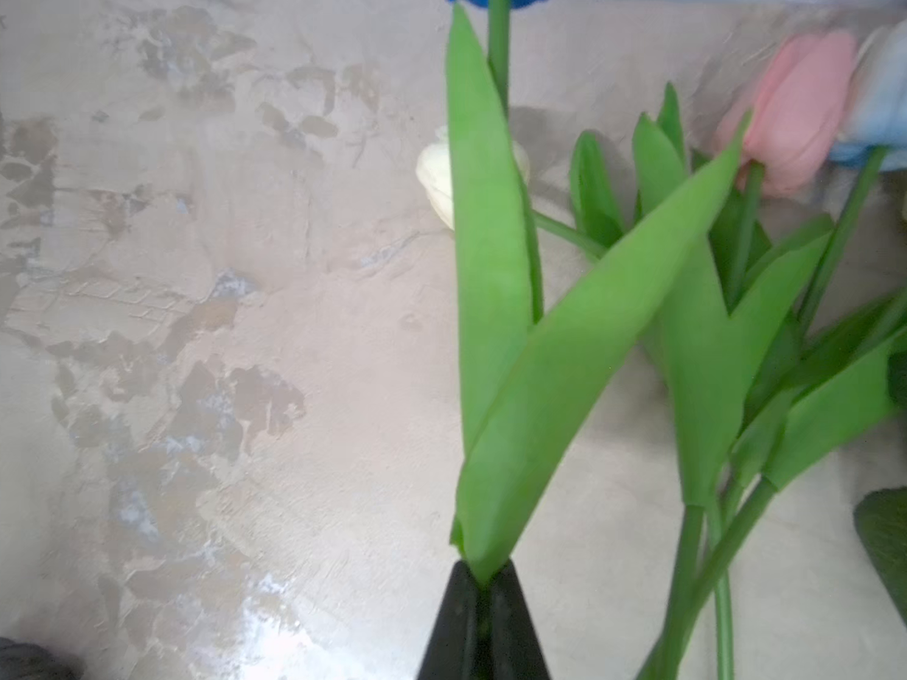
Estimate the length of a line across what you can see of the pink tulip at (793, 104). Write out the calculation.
True size ≈ 2.9 cm
Endpoints: (758, 78), (836, 135)
Size in the image = sqrt((836 - 758)^2 + (135 - 78)^2) = 97 px
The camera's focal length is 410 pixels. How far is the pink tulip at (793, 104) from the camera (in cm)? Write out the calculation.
Distance = focal length * true size / size in the image = 410 * 2.9 / 97 = 12.3 cm
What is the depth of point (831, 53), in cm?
12.1
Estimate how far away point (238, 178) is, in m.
0.19
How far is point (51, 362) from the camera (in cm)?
19.7
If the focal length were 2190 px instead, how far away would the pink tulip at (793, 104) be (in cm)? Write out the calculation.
Distance = focal length * true size / size in the image = 2190 * 2.9 / 97 = 65.5 cm
